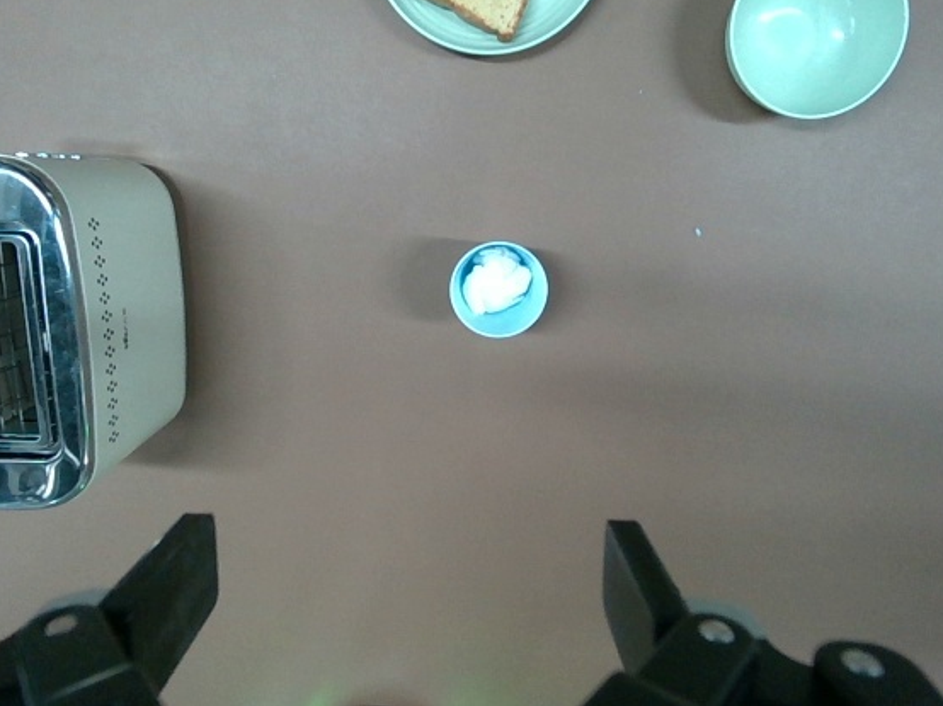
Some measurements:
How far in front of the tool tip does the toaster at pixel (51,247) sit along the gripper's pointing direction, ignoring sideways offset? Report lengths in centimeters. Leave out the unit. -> 27.6
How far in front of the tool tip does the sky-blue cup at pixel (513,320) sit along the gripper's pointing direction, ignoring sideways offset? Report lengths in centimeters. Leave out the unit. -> 38.9
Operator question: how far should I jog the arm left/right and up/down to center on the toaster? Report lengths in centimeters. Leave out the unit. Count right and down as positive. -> -25.5, -7.7
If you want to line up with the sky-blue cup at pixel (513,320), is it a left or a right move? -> right
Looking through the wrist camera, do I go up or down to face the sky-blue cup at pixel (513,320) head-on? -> up
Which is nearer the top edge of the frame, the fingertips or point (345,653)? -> the fingertips
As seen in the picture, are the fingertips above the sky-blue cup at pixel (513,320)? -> no
